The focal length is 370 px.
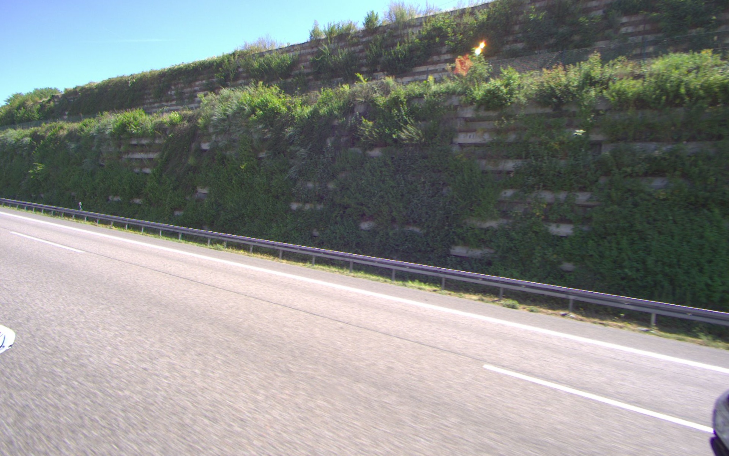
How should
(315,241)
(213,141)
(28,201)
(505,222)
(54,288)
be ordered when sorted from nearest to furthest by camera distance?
(54,288) < (505,222) < (315,241) < (213,141) < (28,201)

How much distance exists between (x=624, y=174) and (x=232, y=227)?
19.9 meters

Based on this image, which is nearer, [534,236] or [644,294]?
[644,294]

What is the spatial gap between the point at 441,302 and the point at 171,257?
372 inches

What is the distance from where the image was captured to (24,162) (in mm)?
43350

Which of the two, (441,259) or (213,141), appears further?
(213,141)

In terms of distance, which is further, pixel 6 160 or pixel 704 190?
pixel 6 160

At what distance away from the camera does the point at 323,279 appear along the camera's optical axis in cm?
1222

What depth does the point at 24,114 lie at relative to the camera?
60983mm

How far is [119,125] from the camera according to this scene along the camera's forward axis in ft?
109

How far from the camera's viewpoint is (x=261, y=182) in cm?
2234

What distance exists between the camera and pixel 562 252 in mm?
13859

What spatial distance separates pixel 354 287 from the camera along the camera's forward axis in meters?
11.5

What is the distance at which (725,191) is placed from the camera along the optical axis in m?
11.8

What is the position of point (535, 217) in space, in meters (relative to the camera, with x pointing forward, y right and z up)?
(14.52, 6.58, 0.75)

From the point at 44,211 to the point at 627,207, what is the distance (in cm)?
4555

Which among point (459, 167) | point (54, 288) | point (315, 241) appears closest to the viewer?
point (54, 288)

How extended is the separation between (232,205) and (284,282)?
14.7 metres

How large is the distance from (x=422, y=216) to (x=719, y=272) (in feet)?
32.9

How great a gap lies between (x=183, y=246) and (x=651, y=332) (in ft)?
60.9

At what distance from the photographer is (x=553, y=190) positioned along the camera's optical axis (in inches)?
579

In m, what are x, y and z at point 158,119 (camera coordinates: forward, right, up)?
(31.96, -17.75, 9.77)

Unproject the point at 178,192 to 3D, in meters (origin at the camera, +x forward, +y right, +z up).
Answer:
(26.75, -13.40, 3.17)
